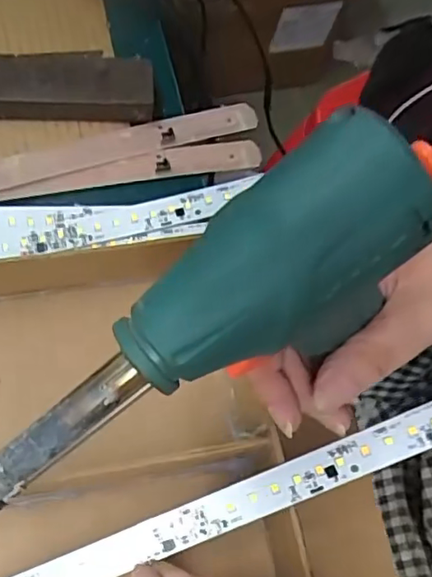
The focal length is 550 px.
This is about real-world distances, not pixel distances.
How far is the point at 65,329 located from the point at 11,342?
0.028m

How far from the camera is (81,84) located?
0.329 metres

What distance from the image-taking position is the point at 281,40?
48.69 inches

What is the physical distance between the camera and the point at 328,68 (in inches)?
57.05

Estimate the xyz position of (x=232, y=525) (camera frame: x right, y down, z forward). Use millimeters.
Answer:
(7, 101, 223)

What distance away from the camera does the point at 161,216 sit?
0.308 m

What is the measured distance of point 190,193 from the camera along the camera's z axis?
316 mm

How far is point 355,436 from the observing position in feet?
0.778

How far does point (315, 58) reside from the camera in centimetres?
140.0

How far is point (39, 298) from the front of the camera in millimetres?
273

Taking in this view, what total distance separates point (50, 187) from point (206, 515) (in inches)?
7.68

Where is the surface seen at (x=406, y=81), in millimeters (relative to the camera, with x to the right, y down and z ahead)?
(199, -214, 741)

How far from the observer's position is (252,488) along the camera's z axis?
0.752 feet

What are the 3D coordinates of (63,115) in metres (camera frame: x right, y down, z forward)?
(-0.088, -0.091, 0.328)
